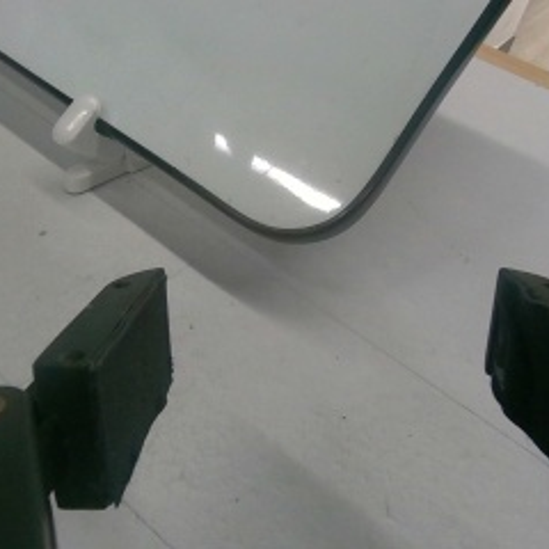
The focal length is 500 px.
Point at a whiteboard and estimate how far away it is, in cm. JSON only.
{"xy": [271, 97], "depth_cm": 17.4}
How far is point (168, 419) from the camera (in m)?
0.148
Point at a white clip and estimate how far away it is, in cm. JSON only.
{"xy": [78, 138], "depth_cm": 18.8}
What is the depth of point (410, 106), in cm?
15.9
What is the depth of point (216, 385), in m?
0.159
